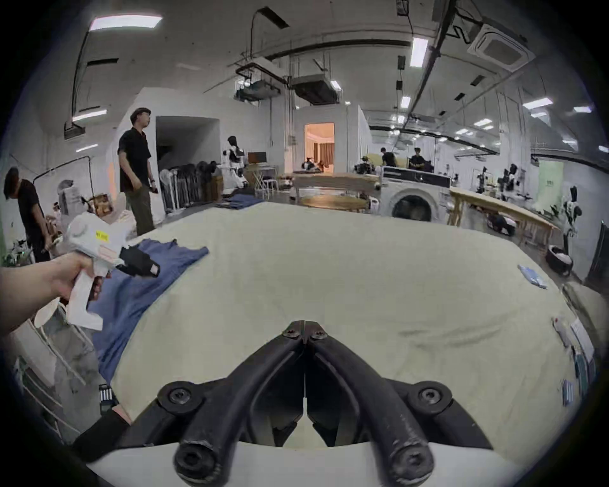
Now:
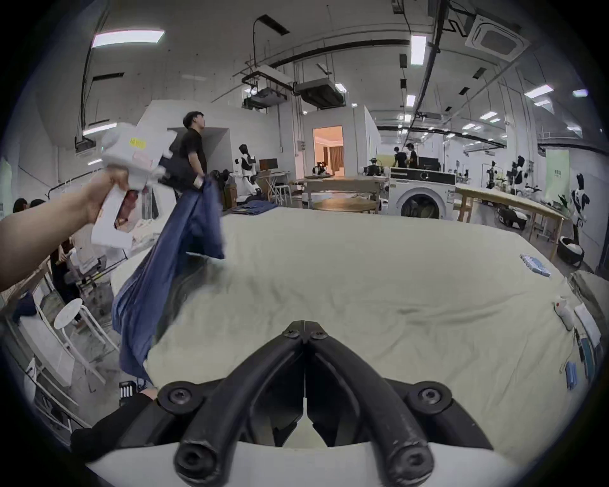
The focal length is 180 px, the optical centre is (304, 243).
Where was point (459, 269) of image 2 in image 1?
[461, 280]
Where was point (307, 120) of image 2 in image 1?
[299, 116]
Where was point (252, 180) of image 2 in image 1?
[239, 172]
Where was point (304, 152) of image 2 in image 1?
[295, 147]
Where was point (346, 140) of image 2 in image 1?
[337, 138]
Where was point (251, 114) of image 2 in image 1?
[243, 106]
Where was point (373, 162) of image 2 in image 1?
[364, 160]
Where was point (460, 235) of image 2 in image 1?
[459, 241]
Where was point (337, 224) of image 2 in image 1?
[328, 224]
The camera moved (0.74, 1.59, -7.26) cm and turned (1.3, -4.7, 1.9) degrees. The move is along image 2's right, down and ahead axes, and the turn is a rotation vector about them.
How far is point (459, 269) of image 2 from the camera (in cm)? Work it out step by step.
Match in image 1: (461, 280)
Lens distortion: too large to triangulate
Estimated depth ≈ 40.1 cm
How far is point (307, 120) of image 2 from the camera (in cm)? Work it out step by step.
Match in image 1: (299, 116)
Lens distortion: too large to triangulate
Estimated depth ≈ 564.0 cm
